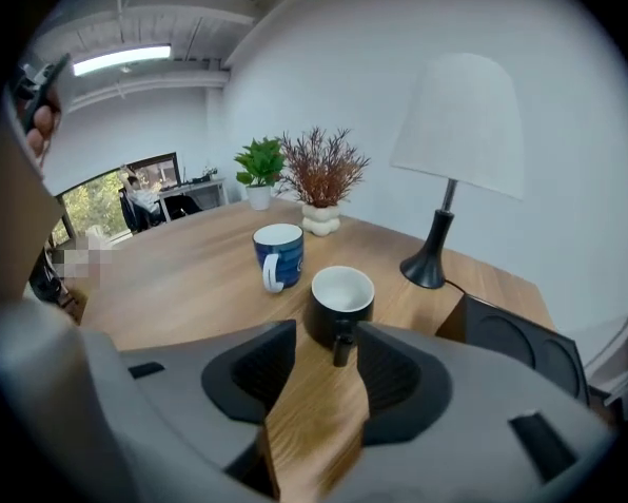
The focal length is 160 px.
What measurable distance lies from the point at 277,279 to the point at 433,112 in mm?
302

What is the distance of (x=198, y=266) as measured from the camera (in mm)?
309

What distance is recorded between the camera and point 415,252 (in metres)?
0.348

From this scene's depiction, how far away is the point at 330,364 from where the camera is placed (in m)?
0.157

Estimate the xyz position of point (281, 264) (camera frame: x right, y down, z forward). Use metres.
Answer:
(-0.045, 0.018, 0.222)

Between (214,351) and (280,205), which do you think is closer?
(214,351)

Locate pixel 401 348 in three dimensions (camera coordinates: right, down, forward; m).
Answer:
(0.043, 0.049, 0.067)

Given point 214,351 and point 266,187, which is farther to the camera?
point 266,187

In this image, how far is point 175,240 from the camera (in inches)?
16.00

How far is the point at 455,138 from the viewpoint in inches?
4.22

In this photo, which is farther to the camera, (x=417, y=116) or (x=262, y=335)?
(x=417, y=116)

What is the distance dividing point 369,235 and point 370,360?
37.4 cm

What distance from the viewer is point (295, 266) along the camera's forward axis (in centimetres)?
23.9

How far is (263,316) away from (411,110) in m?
0.363

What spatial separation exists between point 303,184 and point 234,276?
25.3 cm

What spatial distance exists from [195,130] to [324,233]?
12.764 feet

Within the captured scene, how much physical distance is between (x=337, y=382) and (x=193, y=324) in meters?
0.207

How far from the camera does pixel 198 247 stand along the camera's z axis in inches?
14.86

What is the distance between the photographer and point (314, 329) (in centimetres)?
17.7

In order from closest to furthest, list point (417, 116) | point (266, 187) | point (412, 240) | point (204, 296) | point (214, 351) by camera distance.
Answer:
point (214, 351)
point (417, 116)
point (204, 296)
point (412, 240)
point (266, 187)

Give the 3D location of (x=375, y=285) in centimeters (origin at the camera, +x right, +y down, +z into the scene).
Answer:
(10.7, 5.9, 26.2)

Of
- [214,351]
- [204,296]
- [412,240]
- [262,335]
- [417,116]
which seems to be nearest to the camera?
[214,351]

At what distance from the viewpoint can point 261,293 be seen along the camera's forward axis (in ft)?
0.820
